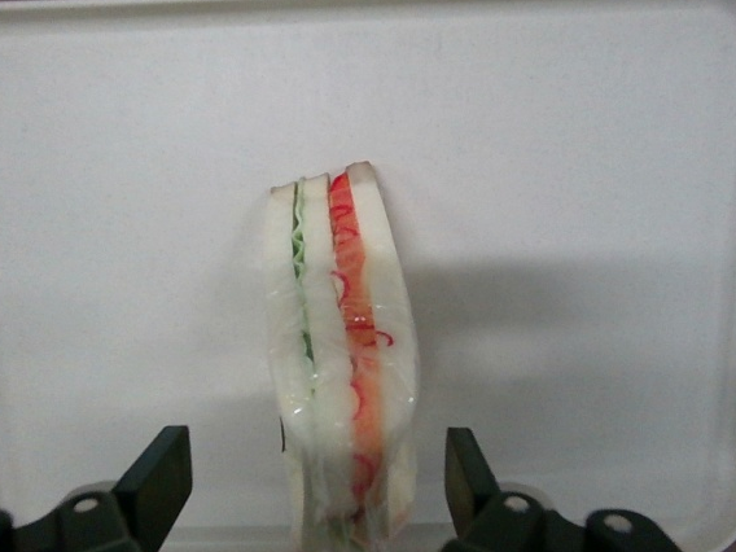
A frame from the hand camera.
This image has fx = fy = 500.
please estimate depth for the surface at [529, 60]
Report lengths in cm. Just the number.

21.5

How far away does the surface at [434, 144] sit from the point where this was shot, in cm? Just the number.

22.1

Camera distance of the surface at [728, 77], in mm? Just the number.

216

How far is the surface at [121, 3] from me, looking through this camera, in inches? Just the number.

8.2

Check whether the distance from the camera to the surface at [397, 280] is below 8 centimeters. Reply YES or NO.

NO

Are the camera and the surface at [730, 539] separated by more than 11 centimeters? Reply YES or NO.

YES

